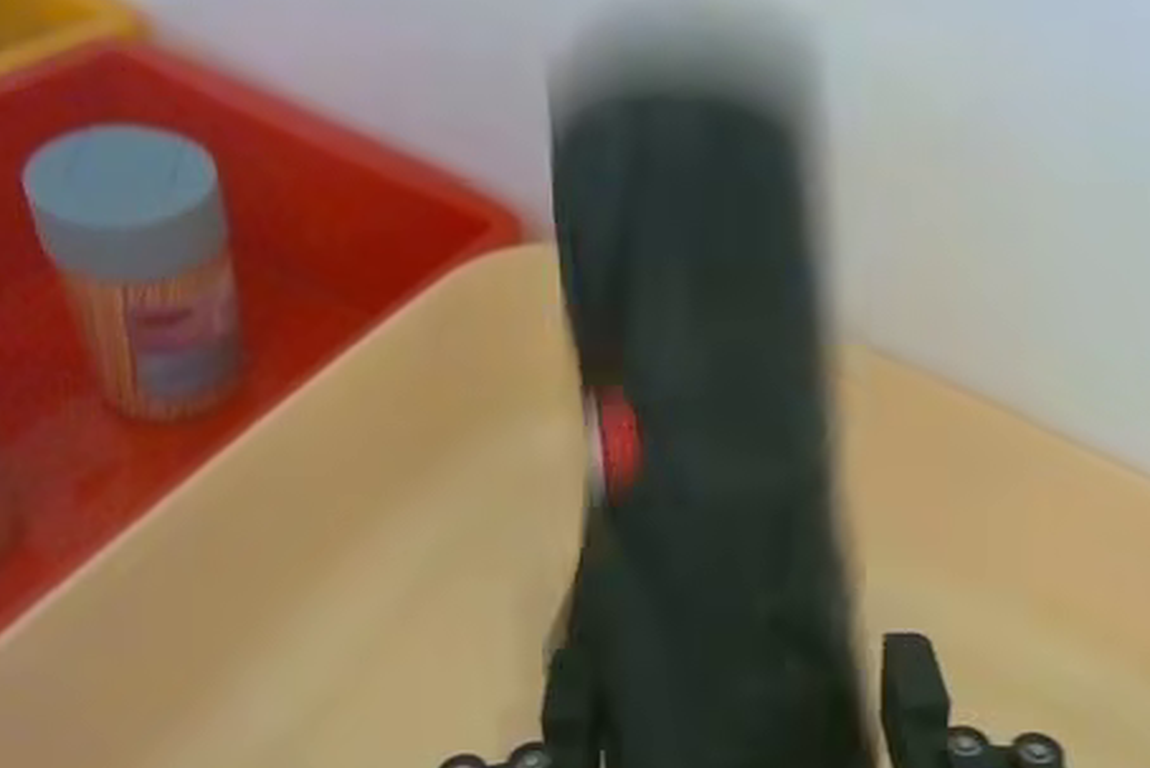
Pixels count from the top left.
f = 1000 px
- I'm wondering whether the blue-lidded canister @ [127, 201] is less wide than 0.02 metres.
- Nope
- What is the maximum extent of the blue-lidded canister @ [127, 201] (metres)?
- Roughly 0.088 metres
